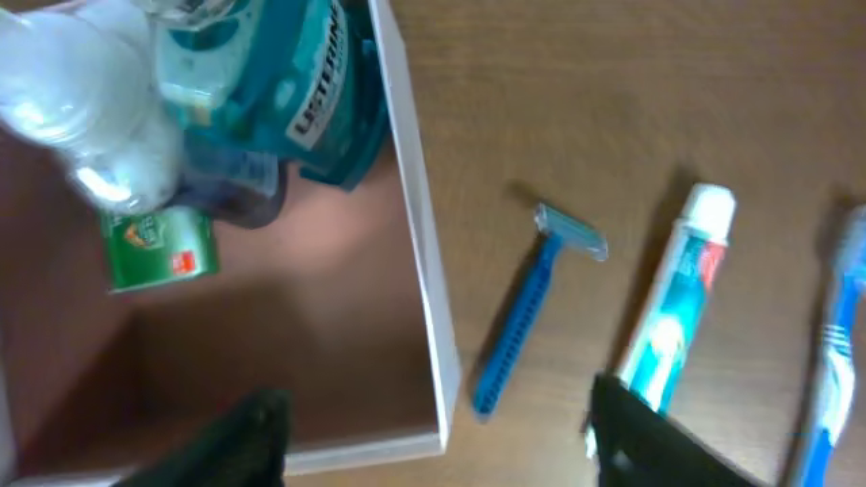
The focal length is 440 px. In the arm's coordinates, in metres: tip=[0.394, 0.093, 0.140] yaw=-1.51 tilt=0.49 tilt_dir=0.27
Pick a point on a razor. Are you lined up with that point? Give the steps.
Razor: pixel (521, 322)
Spot straight below the gripper: (448, 350)
Offset right in the image: about 0.033 m
Offset up in the image: about 0.000 m
Image right, in the arm's axes = (cos(yaw), sin(yaw)) = (cos(-1.51), sin(-1.51)) = (0.061, -0.998)
Image up, in the arm's axes = (-sin(yaw), cos(yaw)) = (0.998, 0.061)
Move = offset right * image right + offset up * image up = 0.033 * (0.061, -0.998) + 0.000 * (0.998, 0.061) = (0.002, -0.033) m
Target = tip + move = (0.394, 0.093) + (0.002, -0.033) = (0.396, 0.060) m
Distance to move = sqrt(0.002^2 + (-0.033)^2) = 0.033 m
Lined up (within 0.02 m)? 0.033 >= 0.02, so no
